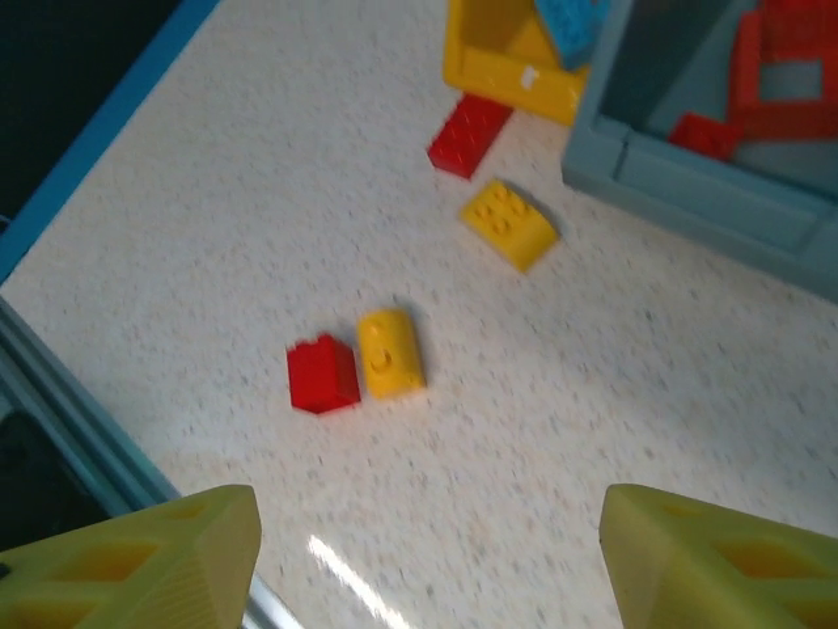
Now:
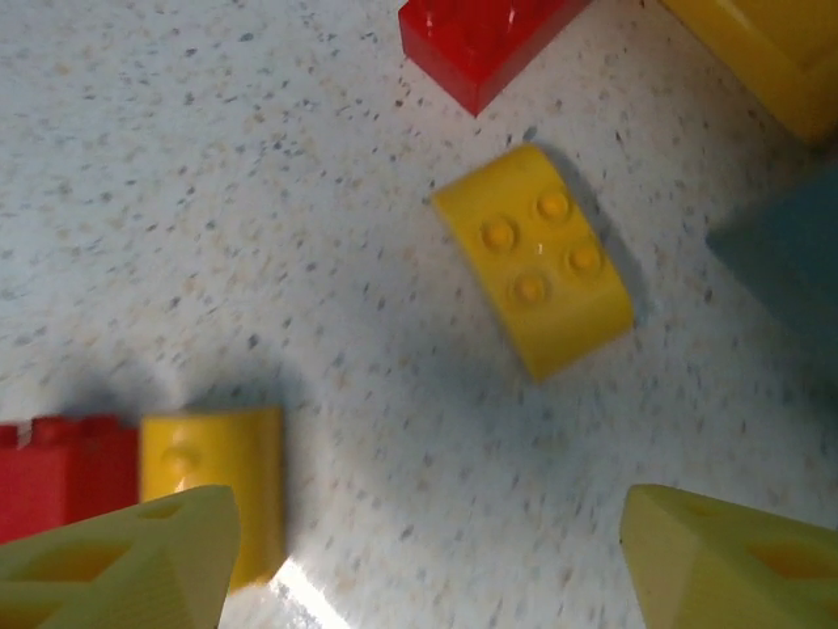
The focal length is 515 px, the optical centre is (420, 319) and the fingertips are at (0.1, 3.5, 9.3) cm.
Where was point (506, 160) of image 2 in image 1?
[484, 188]
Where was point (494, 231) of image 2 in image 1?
[480, 210]
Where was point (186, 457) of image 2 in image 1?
[377, 325]
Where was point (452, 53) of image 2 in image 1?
[453, 160]
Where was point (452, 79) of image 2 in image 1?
[456, 169]
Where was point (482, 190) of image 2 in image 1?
[473, 200]
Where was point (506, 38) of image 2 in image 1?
[473, 148]
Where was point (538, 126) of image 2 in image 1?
[496, 172]
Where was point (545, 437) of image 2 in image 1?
[535, 296]
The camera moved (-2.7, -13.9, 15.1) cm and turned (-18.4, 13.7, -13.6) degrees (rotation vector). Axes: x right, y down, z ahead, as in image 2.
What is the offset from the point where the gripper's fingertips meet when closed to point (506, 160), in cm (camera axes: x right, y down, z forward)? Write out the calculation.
Same point in image 1: (484, 188)
Lens distortion: small
Corrected for the turn = (484, 188) rotated by (18.4, -13.7, 13.6) degrees = (415, -1)
Disparity in y = -1 − 160 = -161 px
Pixels from centre = -1 − 319 = -320 px
Depth = (focal length × move down − pixels from centre × move ahead) / disparity = (515 × (-13.9) − (-320) × 15.1) / (-161) = (-7158.5 − (-4832)) / (-161) = -2326.5 / (-161) = 14.5 cm
Right of the camera = (x − centre x) × depth / focal length = (506 − 420) × 14.5 / 515 = 2.4 cm
Down from the camera = (y − centre y) × depth / focal length = (160 − 319) × 14.5 / 515 = -4.5 cm
Offset = (right, down, depth) − fingertips = (2.4, -4.5, 14.5) − (0.1, 3.5, 9.3) = (2.3, -8.0, 5.2) cm
If I closed now, would that point be between the fingertips? no
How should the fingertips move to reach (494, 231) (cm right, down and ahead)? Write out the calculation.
Same point in image 1: (480, 210)
Lens distortion: small
Corrected for the turn = (480, 210) rotated by (18.4, -13.7, 13.6) degrees = (405, 25)
Disparity in y = 25 − 231 = -206 px
Pixels from centre = 25 − 319 = -294 px
Depth = (focal length × move down − pixels from centre × move ahead) / disparity = (515 × (-13.9) − (-294) × 15.1) / (-206) = (-7158.5 − (-4439.4)) / (-206) = -2719.1 / (-206) = 13.2 cm
Right of the camera = (x − centre x) × depth / focal length = (494 − 420) × 13.2 / 515 = 1.9 cm
Down from the camera = (y − centre y) × depth / focal length = (231 − 319) × 13.2 / 515 = -2.3 cm
Offset = (right, down, depth) − fingertips = (1.9, -2.3, 13.2) − (0.1, 3.5, 9.3) = (1.8, -5.8, 3.9) cm
If I closed now, would that point be between the fingertips? no
